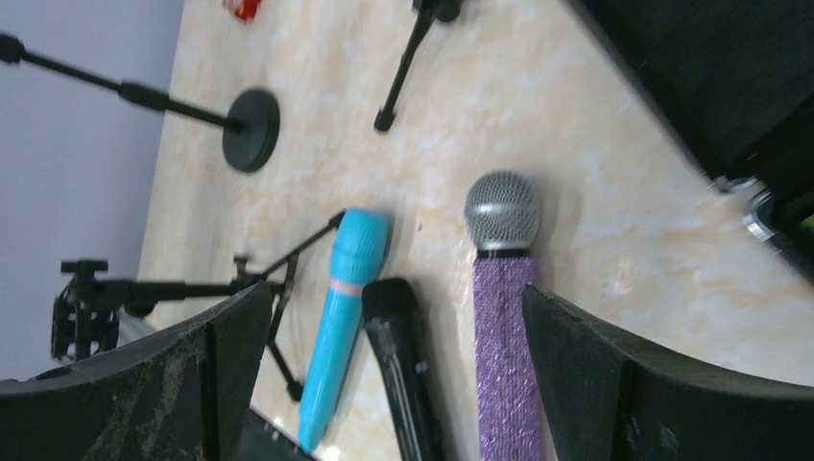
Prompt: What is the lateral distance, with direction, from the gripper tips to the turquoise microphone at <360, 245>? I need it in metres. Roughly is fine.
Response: left by 0.03 m

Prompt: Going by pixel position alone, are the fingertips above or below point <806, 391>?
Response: above

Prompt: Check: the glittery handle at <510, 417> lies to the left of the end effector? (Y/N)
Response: N

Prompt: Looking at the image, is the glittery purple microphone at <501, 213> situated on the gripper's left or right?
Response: right

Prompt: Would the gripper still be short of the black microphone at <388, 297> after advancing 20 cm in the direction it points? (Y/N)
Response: N

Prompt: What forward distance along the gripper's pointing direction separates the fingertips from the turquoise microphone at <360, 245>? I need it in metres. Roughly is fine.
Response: 0.13 m

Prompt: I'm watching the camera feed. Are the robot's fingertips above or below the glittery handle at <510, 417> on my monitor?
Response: above

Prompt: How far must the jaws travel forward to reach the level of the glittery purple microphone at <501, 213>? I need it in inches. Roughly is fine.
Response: 4 in

